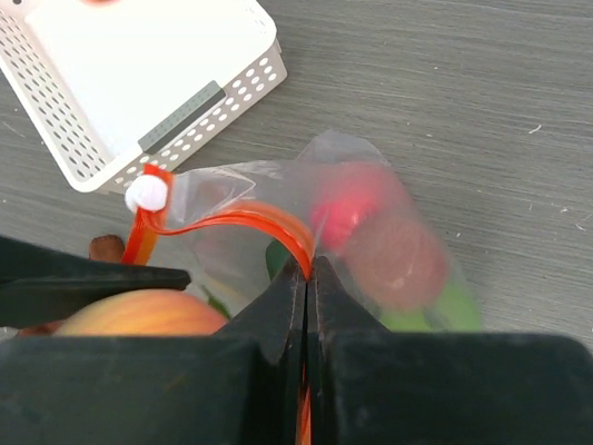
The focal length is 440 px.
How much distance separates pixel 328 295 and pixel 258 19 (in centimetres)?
30.9

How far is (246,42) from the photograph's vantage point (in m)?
0.431

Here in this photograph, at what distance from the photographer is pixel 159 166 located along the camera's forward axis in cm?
40.5

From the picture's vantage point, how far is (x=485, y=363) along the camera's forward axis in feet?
0.108

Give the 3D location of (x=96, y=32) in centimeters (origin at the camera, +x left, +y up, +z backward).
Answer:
(21.7, 20.6, -47.4)

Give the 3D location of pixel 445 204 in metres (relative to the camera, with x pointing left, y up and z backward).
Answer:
(-0.128, 0.016, -0.370)

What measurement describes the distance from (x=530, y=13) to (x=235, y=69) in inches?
10.58

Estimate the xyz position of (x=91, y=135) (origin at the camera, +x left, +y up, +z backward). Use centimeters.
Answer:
(20.9, 9.0, -45.1)

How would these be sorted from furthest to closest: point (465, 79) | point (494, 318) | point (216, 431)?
point (465, 79)
point (494, 318)
point (216, 431)

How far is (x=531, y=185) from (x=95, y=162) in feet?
1.283

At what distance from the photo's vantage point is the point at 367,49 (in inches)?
15.98

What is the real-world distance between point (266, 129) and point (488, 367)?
39.9 cm

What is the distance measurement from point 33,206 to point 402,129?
0.382 metres

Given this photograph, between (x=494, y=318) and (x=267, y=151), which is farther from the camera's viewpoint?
(x=267, y=151)

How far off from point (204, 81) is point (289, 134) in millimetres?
106

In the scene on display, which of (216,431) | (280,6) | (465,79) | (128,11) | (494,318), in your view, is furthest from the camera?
(128,11)

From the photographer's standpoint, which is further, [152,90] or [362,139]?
[152,90]

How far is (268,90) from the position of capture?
415 mm

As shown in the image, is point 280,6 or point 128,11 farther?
point 128,11

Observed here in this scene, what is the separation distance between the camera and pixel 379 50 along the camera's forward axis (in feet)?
1.322

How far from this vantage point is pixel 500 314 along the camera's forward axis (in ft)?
1.144

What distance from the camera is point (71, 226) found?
1.472 ft

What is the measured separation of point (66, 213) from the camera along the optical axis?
0.453m
